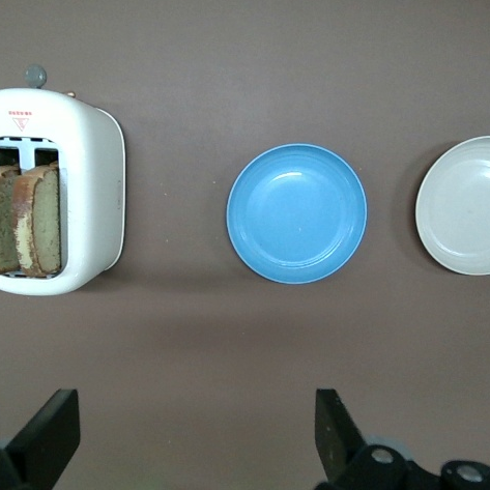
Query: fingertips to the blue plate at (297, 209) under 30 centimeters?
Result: No
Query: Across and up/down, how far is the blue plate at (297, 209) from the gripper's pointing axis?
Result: Right: 11.7 centimeters, then up: 7.7 centimeters
